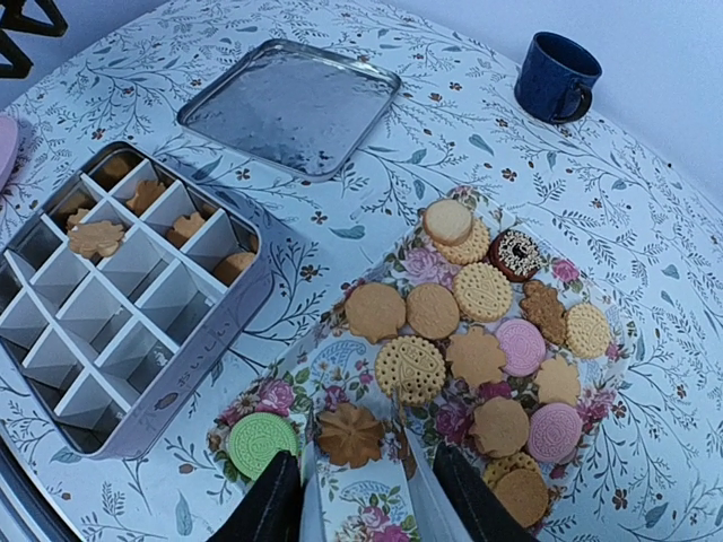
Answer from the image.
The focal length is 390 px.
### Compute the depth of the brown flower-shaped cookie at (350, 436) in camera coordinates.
Close to 227 millimeters.

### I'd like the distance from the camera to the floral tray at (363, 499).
Depth: 213 millimeters.

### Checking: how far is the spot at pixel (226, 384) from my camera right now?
Estimated at 241 millimeters.

